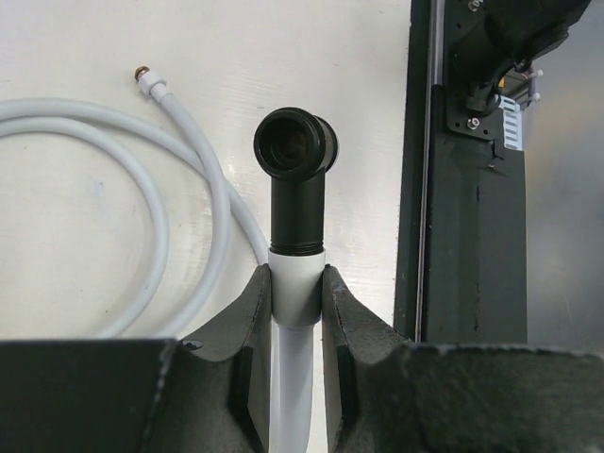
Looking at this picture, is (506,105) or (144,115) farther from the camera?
(506,105)

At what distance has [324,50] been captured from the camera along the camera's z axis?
0.426 metres

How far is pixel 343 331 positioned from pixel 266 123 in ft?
0.241

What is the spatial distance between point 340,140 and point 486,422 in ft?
1.303

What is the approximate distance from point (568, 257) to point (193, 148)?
18.30 inches

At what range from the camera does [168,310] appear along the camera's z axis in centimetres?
33.0

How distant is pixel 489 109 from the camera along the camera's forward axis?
457 millimetres

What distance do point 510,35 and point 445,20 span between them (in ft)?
0.427

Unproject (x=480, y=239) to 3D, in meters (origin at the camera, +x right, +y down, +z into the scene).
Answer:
(0.205, 0.008, 0.427)

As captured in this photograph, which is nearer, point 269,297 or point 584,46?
point 269,297

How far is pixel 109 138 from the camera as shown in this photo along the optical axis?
1.110 ft

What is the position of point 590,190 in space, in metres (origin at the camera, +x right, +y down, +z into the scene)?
(0.384, -0.056, 0.491)

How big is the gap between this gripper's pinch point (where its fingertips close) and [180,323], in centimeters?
21.3

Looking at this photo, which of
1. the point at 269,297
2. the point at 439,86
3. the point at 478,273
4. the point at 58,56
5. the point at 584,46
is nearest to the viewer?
the point at 269,297

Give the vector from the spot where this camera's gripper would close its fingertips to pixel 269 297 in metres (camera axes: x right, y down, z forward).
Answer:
(-0.008, 0.002, -0.042)

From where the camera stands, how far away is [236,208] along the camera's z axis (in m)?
0.359

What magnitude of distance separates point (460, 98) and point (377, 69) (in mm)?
109

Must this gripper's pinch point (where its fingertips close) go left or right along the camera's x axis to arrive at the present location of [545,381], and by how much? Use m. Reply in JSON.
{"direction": "right", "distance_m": 0.023}

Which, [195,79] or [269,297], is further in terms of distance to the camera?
[195,79]

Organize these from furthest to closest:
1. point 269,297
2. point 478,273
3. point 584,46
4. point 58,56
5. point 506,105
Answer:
1. point 584,46
2. point 506,105
3. point 478,273
4. point 58,56
5. point 269,297

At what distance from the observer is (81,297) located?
1.031 ft

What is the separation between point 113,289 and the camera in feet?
1.057

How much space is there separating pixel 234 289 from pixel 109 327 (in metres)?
0.109

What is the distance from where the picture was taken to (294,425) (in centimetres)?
15.4

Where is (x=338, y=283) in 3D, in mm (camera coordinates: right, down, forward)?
(11, 17, 122)

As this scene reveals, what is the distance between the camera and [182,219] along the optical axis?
349mm

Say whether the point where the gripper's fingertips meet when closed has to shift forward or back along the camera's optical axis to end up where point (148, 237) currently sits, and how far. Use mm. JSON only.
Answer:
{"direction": "forward", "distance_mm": 189}
